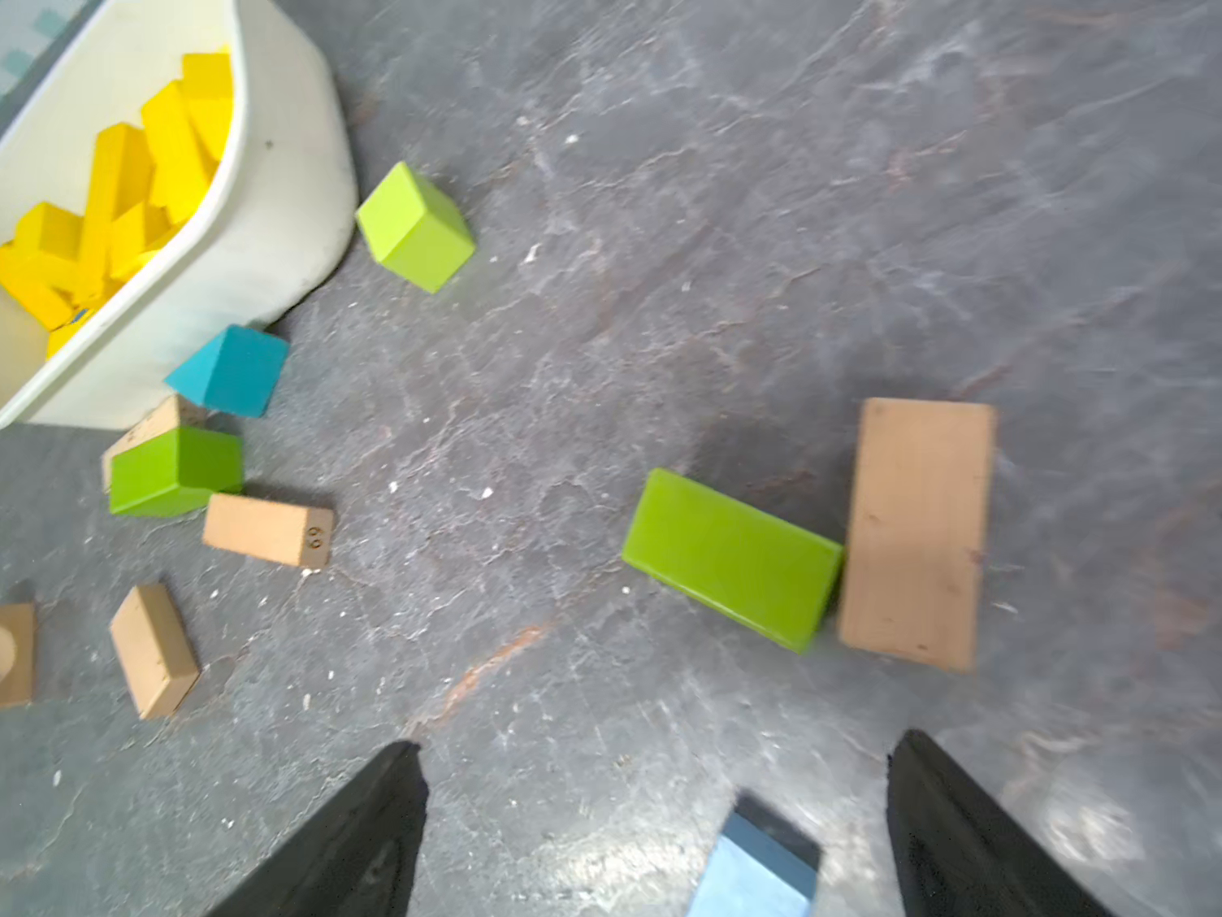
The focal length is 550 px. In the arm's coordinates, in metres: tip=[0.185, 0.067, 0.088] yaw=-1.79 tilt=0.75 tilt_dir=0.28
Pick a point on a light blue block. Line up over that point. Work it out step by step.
Light blue block: pixel (743, 903)
Spot straight below the gripper: (763, 692)
Error right in the picture ≈ -0.006 m
Error up in the picture ≈ -0.053 m
Picture right, in the arm's axes = (cos(yaw), sin(yaw)) = (cos(-1.79), sin(-1.79)) = (-0.217, -0.976)
Picture up, in the arm's axes = (-sin(yaw), cos(yaw)) = (0.976, -0.217)
Move = error right × picture right + error up × picture up = -0.006 × (-0.217, -0.976) + (-0.053) × (0.976, -0.217) = (-0.050, 0.017) m
New position = tip + move = (0.185, 0.067) + (-0.050, 0.017) = (0.135, 0.084) m
Length of the move = √((-0.050)² + 0.017²) = 0.053 m
Lined up to begin with (within 0.02 m)? 0.053 ≥ 0.02, so no
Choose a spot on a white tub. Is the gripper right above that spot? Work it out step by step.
White tub: pixel (262, 227)
Spot straight below the gripper: (763, 692)
Error right in the picture ≈ -0.197 m
Error up in the picture ≈ 0.169 m
Picture right, in the arm's axes = (cos(yaw), sin(yaw)) = (cos(-1.79), sin(-1.79)) = (-0.217, -0.976)
Picture up, in the arm's axes = (-sin(yaw), cos(yaw)) = (0.976, -0.217)
Move = error right × picture right + error up × picture up = -0.197 × (-0.217, -0.976) + 0.169 × (0.976, -0.217) = (0.208, 0.156) m
New position = tip + move = (0.185, 0.067) + (0.208, 0.156) = (0.393, 0.223) m
Length of the move = √(0.208² + 0.156²) = 0.260 m
Lined up (within 0.02 m)? 0.260 ≥ 0.02, so no
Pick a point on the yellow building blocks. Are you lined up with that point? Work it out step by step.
Yellow building blocks: pixel (118, 195)
Spot straight below the gripper: (763, 692)
Error right in the picture ≈ -0.331 m
Error up in the picture ≈ 0.221 m
Picture right, in the arm's axes = (cos(yaw), sin(yaw)) = (cos(-1.79), sin(-1.79)) = (-0.217, -0.976)
Picture up, in the arm's axes = (-sin(yaw), cos(yaw)) = (0.976, -0.217)
Move = error right × picture right + error up × picture up = -0.331 × (-0.217, -0.976) + 0.221 × (0.976, -0.217) = (0.288, 0.275) m
New position = tip + move = (0.185, 0.067) + (0.288, 0.275) = (0.473, 0.342) m
Length of the move = √(0.288² + 0.275²) = 0.398 m
Lined up (within 0.02 m)? 0.398 ≥ 0.02, so no
